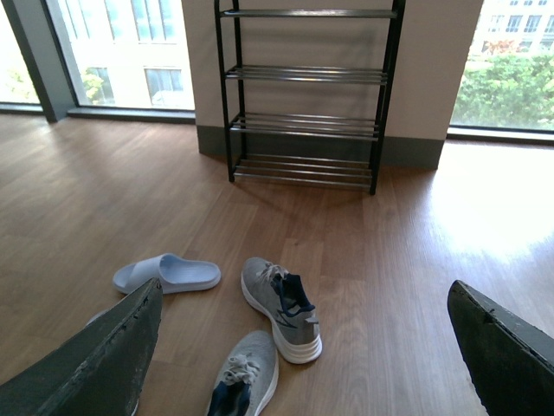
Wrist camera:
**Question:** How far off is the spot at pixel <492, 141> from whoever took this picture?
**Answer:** around 1528 mm

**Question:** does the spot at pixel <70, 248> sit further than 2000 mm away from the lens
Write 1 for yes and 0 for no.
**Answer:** 0

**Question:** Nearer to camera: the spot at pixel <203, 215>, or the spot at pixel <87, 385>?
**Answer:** the spot at pixel <87, 385>

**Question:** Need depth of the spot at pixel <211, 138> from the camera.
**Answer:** around 1386 mm

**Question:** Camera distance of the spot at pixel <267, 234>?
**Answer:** around 969 mm

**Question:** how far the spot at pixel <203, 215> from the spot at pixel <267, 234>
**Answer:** around 217 mm

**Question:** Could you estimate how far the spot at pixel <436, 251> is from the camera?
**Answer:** around 905 mm

